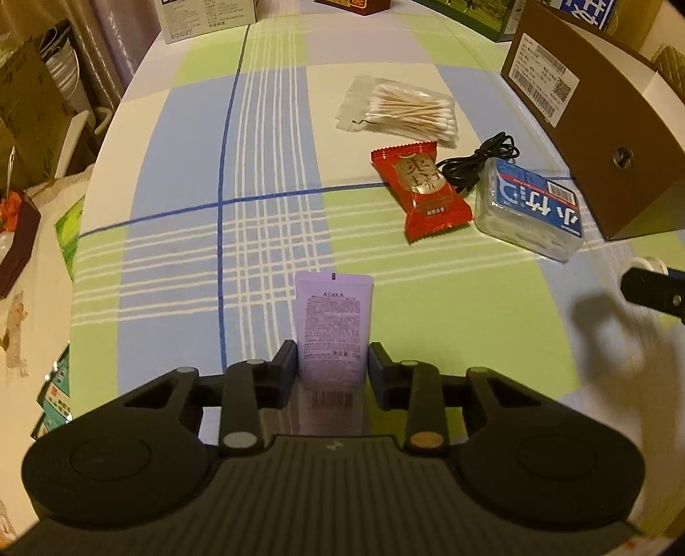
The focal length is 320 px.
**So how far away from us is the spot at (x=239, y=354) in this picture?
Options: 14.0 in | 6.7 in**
6.7 in

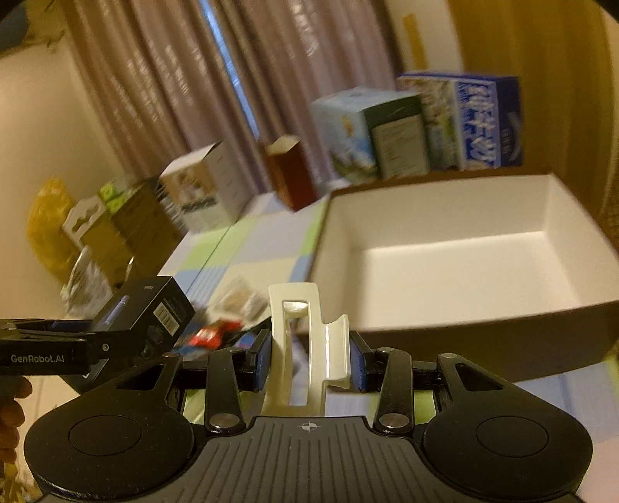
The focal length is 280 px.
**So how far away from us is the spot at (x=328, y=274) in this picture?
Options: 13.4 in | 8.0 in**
13.4 in

